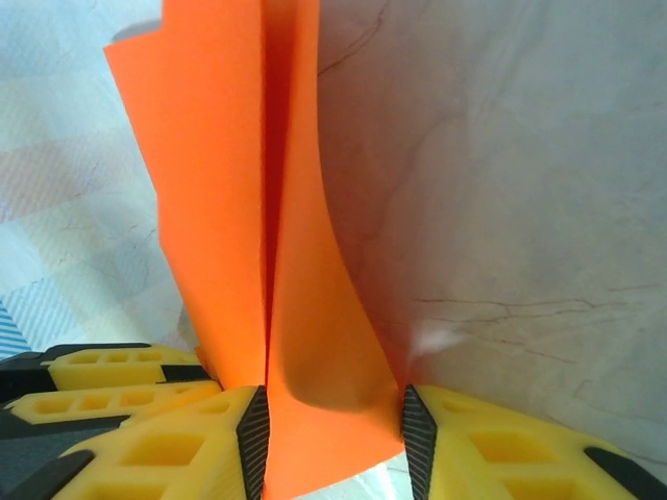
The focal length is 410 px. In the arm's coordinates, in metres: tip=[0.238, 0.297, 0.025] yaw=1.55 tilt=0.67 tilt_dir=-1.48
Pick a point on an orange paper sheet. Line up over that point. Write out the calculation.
Orange paper sheet: pixel (221, 103)
Going straight down, the gripper lands at: (350, 389)
Error right in the image ~ -0.034 m
Error up in the image ~ 0.061 m
Image right, in the arm's axes = (cos(yaw), sin(yaw)) = (cos(1.55), sin(1.55)) = (0.021, 1.000)
Image up, in the arm's axes = (-sin(yaw), cos(yaw)) = (-1.000, 0.021)
Move = error right * image right + error up * image up = -0.034 * (0.021, 1.000) + 0.061 * (-1.000, 0.021) = (-0.062, -0.033) m
New position = tip + move = (0.238, 0.297) + (-0.062, -0.033) = (0.176, 0.264) m
Length of the move = sqrt((-0.062)**2 + (-0.033)**2) = 0.070 m
Lined up to begin with (within 0.02 m)? 0.070 >= 0.02, so no
